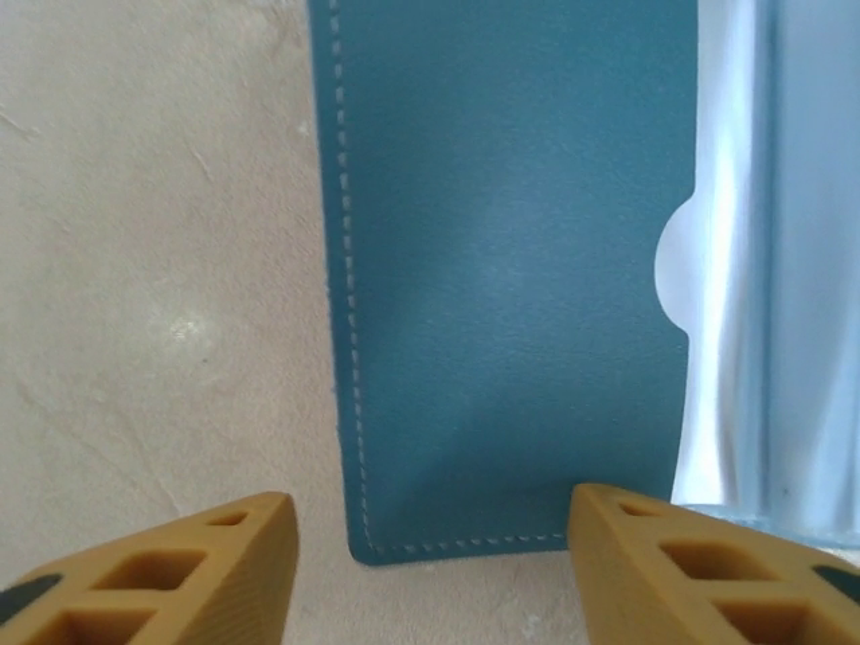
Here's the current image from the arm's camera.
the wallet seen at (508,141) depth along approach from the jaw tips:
3 centimetres
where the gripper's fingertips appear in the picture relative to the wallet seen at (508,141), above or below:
below
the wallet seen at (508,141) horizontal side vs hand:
right
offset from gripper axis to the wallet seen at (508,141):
1 centimetre to the right; 6 centimetres up
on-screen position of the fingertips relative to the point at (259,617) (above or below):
above
